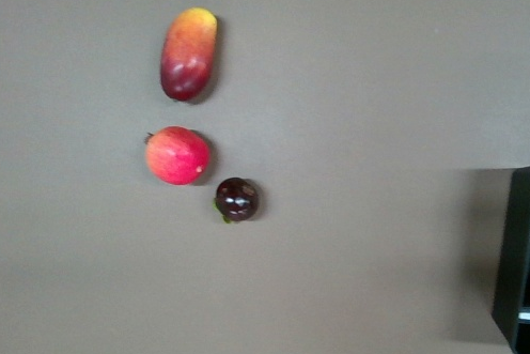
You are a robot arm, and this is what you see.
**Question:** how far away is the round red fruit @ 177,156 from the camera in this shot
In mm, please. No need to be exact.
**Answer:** About 536 millimeters.

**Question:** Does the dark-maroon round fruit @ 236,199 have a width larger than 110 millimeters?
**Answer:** Nope.

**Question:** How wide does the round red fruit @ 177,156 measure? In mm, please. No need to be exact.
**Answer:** About 83 millimeters.

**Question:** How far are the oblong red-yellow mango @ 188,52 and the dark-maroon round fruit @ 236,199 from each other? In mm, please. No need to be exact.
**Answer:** About 196 millimeters.

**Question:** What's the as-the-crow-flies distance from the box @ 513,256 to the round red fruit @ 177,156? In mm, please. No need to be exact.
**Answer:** About 454 millimeters.

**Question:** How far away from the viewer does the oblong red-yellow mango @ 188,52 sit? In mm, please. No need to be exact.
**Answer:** About 525 millimeters.

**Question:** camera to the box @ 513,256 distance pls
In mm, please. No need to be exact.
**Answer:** About 534 millimeters.

